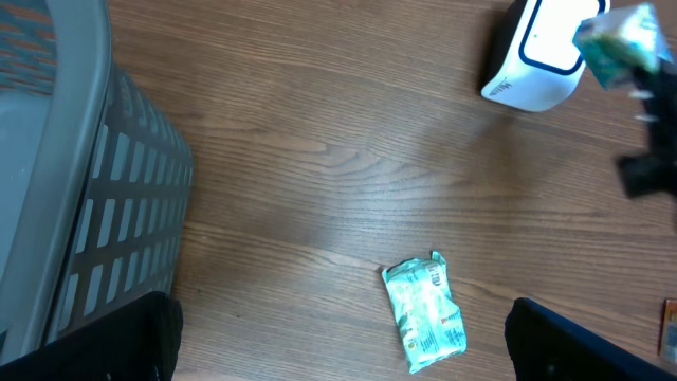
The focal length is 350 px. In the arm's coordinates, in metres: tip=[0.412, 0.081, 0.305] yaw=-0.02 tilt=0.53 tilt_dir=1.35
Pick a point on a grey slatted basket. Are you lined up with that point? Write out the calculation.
Grey slatted basket: pixel (123, 221)
Spot straight below the gripper: (308, 235)
Gap right in the picture ≈ -0.116 m
Gap up in the picture ≈ 0.021 m
Picture right, in the arm's axes = (cos(yaw), sin(yaw)) = (cos(-0.02), sin(-0.02)) = (1.000, -0.020)
Picture up, in the arm's axes = (-sin(yaw), cos(yaw)) = (0.020, 1.000)
Move = gap right · picture right + gap up · picture up = -0.116 · (1.000, -0.020) + 0.021 · (0.020, 1.000) = (-0.116, 0.023) m
New position = tip + move = (0.412, 0.081) + (-0.116, 0.023) = (0.296, 0.104) m
Length of the move = √((-0.116)² + 0.023²) = 0.118 m
Lined up (within 0.02 m)? 0.118 ≥ 0.02, so no
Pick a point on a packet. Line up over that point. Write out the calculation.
Packet: pixel (426, 312)
Spot straight below the gripper: (308, 235)
Gap right in the picture ≈ 0.134 m
Gap up in the picture ≈ -0.083 m
Picture right, in the arm's axes = (cos(yaw), sin(yaw)) = (cos(-0.02), sin(-0.02)) = (1.000, -0.020)
Picture up, in the arm's axes = (-sin(yaw), cos(yaw)) = (0.020, 1.000)
Move = gap right · picture right + gap up · picture up = 0.134 · (1.000, -0.020) + (-0.083) · (0.020, 1.000) = (0.132, -0.086) m
New position = tip + move = (0.412, 0.081) + (0.132, -0.086) = (0.544, -0.005) m
Length of the move = √(0.132² + (-0.086)²) = 0.158 m
Lined up already (within 0.02 m)? 0.158 ≥ 0.02, so no
